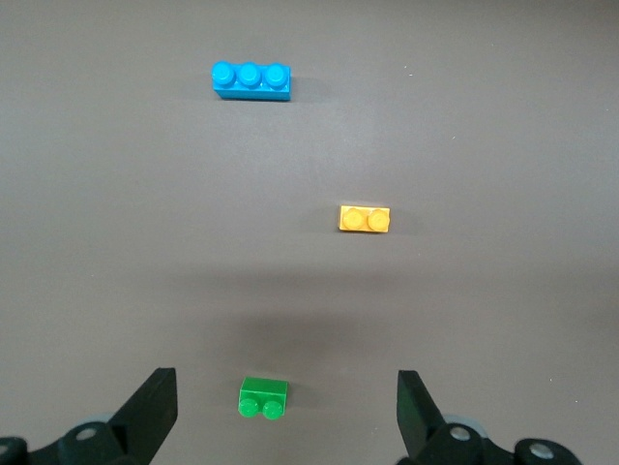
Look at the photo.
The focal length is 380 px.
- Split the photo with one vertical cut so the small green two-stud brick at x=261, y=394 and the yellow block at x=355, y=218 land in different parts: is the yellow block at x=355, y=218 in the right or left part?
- Right
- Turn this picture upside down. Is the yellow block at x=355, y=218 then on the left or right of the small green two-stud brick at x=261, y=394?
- Left
